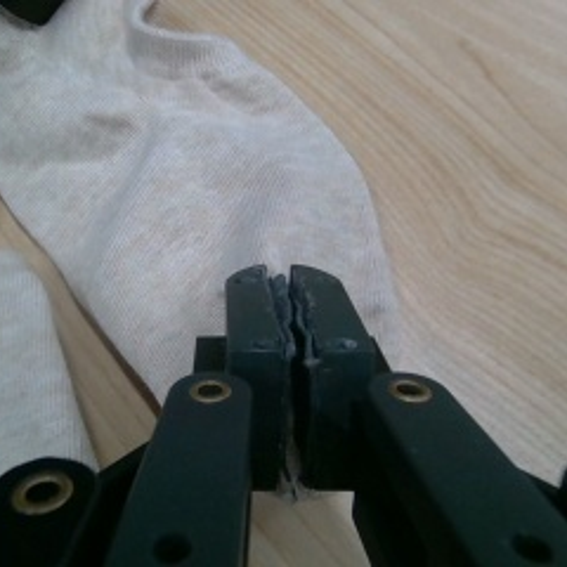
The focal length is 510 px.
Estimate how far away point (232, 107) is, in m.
0.145
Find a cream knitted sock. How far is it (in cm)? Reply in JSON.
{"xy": [166, 168], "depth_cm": 12.7}
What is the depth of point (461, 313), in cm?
12.2
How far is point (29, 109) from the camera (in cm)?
14.9
